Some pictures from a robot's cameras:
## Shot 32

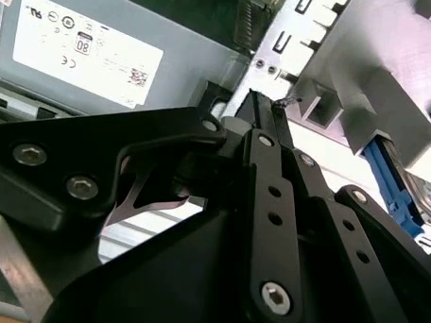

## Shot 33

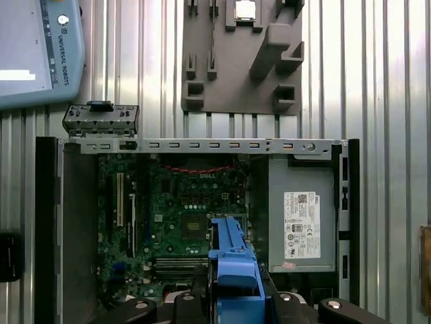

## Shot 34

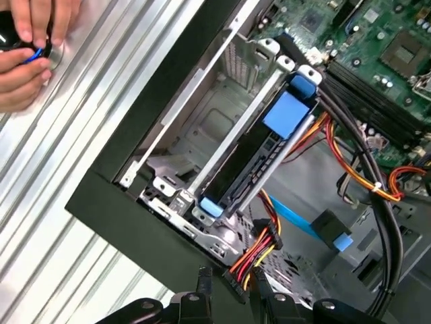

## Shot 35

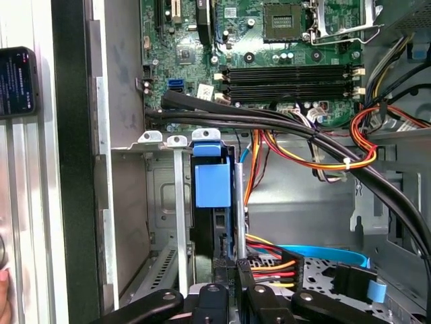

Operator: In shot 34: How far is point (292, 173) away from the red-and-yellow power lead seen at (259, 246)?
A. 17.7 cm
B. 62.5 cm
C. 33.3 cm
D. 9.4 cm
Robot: A. 17.7 cm
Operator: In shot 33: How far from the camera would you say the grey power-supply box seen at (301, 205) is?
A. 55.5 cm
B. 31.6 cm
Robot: B. 31.6 cm
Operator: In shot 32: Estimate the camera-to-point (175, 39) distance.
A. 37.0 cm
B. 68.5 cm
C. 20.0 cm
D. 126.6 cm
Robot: C. 20.0 cm
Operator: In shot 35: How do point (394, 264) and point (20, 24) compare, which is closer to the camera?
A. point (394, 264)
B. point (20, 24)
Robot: A. point (394, 264)
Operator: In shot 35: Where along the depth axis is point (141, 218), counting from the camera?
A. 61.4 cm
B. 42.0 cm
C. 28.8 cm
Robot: C. 28.8 cm
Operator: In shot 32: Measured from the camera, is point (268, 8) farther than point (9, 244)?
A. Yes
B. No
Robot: A. Yes
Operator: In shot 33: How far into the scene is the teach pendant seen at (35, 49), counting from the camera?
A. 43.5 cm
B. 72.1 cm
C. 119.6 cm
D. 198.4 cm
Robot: A. 43.5 cm
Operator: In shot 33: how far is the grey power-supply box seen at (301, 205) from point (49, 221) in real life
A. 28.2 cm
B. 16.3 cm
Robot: A. 28.2 cm
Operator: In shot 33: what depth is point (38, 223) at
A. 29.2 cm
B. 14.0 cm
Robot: A. 29.2 cm
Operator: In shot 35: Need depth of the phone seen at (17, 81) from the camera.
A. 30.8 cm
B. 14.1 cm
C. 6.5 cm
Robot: A. 30.8 cm
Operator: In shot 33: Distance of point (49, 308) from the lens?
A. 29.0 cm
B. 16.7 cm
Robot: A. 29.0 cm
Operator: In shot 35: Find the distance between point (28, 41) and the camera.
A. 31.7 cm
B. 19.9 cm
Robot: A. 31.7 cm
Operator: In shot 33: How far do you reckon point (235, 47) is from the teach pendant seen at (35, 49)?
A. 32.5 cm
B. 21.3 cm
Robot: A. 32.5 cm
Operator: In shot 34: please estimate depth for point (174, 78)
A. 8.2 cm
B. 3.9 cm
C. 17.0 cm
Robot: C. 17.0 cm
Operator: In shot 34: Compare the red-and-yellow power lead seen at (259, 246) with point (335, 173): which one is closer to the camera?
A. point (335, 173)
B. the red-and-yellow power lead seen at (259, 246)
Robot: B. the red-and-yellow power lead seen at (259, 246)
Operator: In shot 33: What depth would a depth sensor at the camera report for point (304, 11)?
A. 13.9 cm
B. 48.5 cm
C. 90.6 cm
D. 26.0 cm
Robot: B. 48.5 cm
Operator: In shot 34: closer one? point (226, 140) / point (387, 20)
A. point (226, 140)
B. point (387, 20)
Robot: A. point (226, 140)
